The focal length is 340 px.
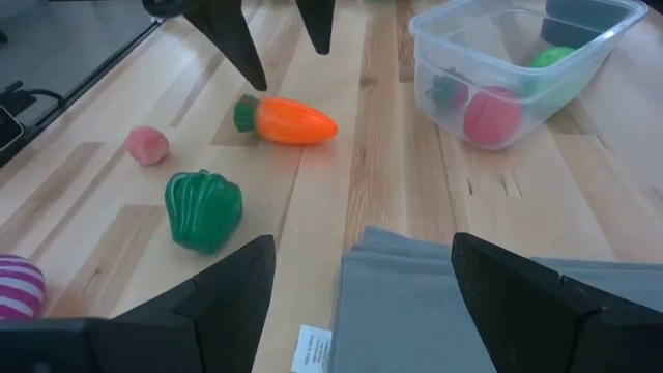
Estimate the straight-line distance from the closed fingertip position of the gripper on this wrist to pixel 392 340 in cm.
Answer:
8.9

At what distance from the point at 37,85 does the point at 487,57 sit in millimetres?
496

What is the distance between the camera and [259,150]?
30.2cm

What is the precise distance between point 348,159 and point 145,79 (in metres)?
0.286

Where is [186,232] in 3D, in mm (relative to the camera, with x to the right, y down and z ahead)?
(-91, 28, 211)

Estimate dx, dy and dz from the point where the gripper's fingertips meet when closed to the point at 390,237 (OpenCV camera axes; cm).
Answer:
(2.8, 1.5, 11.6)

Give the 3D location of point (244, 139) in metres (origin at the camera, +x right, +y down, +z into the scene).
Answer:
(-0.081, -0.045, 0.315)

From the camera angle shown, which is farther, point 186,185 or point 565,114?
point 565,114

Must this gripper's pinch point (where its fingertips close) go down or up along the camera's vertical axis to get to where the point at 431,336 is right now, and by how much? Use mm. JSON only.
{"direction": "down", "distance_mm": 58}

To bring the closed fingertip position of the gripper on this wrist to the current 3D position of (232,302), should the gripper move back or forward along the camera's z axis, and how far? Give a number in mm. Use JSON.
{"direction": "back", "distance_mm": 37}

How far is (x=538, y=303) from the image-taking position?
0.068 m

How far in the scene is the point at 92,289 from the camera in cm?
21.5

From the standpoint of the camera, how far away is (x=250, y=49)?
0.218 metres

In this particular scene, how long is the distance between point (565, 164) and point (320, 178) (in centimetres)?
19.9

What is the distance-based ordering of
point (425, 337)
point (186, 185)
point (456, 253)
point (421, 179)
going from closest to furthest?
point (456, 253) < point (425, 337) < point (186, 185) < point (421, 179)

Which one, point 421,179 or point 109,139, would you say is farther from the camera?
point 109,139

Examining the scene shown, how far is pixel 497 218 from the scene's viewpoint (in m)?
0.239

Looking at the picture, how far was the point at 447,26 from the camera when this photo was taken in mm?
297

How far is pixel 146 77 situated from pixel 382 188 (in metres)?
0.331

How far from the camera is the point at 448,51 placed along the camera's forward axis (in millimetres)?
246

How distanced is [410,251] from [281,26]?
1.348ft

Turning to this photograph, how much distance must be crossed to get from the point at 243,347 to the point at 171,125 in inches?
12.13

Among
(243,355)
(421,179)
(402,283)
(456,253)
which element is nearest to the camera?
(243,355)

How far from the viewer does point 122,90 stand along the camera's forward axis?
389 millimetres

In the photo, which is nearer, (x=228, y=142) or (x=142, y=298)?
(x=142, y=298)

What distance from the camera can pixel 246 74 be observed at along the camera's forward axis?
0.234 meters

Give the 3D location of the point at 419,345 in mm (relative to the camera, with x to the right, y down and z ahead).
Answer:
(44, 80, 171)
